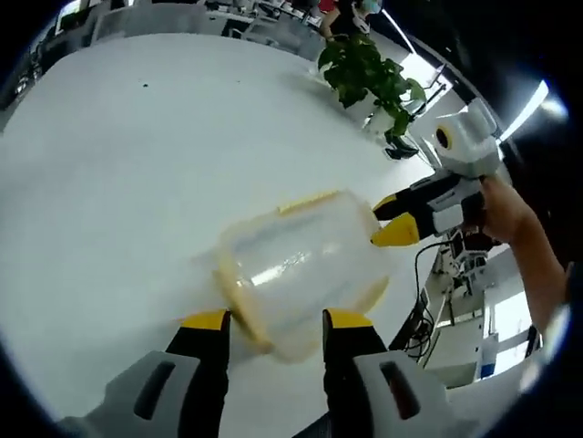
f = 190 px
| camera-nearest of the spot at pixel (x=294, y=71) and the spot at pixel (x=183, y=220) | The spot at pixel (x=183, y=220). |
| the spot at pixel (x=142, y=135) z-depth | 186 millimetres. |
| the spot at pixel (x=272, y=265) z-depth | 193 millimetres. |
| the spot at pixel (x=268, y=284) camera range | 182 millimetres. |
